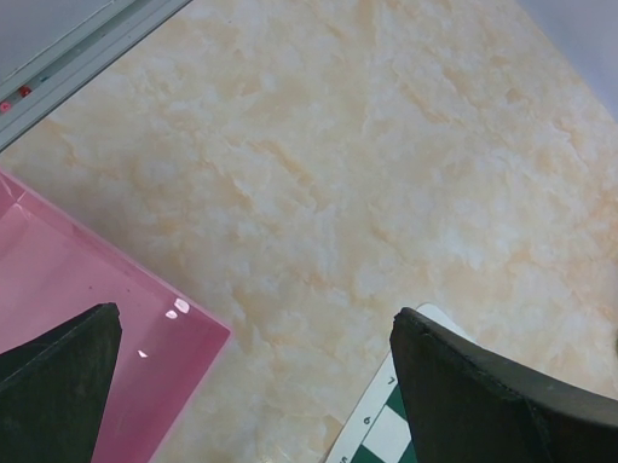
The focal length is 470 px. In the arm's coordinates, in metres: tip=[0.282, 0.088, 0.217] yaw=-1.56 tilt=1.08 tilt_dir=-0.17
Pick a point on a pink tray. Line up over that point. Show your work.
Pink tray: pixel (5, 267)
Where the gripper would land: (162, 334)
Gap right in the picture ≈ -0.106 m
Gap up in the picture ≈ 0.042 m
Picture right, in the arm's axes = (cos(yaw), sin(yaw)) = (cos(-1.56), sin(-1.56)) = (0.011, -1.000)
Picture up, in the arm's axes = (-sin(yaw), cos(yaw)) = (1.000, 0.011)
Move = gap right × picture right + gap up × picture up = -0.106 × (0.011, -1.000) + 0.042 × (1.000, 0.011) = (0.041, 0.106) m
Target = tip + move = (0.282, 0.088) + (0.041, 0.106) = (0.323, 0.194) m
Length of the move = √(0.041² + 0.106²) = 0.114 m
Lined up to begin with (within 0.02 m)? 0.114 ≥ 0.02, so no
